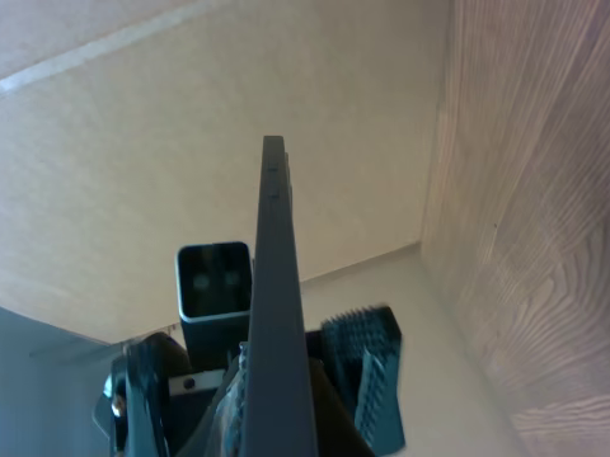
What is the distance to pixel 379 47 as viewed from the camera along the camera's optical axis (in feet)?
1.471

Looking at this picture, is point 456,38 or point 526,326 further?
point 526,326

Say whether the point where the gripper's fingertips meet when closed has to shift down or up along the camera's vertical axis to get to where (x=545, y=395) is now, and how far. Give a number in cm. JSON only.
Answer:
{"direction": "down", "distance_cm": 20.1}

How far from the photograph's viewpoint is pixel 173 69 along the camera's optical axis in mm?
399

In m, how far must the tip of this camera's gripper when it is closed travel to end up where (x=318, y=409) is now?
0.027

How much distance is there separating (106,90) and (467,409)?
85.4cm

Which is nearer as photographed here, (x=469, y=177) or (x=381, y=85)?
(x=381, y=85)

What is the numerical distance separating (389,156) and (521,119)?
24.7cm

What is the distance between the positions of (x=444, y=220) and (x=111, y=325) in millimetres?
734

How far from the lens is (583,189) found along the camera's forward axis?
0.347 metres

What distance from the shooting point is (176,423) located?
0.192 m

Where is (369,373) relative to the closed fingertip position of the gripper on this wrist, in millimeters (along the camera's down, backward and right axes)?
(24, -72, 29)

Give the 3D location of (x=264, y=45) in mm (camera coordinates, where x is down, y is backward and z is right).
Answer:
(-181, -404, -40)

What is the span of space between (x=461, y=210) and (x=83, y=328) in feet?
2.622

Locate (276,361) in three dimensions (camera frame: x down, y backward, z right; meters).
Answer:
(0.023, -0.072, -0.005)

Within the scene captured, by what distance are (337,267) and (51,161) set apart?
2.104 feet

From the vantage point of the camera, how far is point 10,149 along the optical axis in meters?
0.433

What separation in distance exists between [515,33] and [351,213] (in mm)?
431

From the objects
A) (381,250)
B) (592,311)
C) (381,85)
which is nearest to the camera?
(592,311)

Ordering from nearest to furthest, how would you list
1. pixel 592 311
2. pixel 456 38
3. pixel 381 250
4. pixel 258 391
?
pixel 258 391
pixel 592 311
pixel 456 38
pixel 381 250

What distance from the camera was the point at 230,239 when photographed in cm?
71.3

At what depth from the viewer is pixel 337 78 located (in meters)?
0.467

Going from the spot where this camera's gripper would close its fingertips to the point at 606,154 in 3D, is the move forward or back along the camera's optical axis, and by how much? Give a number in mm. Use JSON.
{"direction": "forward", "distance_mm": 214}

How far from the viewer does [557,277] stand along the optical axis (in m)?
0.442

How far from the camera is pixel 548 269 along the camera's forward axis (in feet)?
1.481

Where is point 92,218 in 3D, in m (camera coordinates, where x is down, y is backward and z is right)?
(-0.014, -0.568, -0.300)

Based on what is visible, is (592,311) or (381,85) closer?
(592,311)
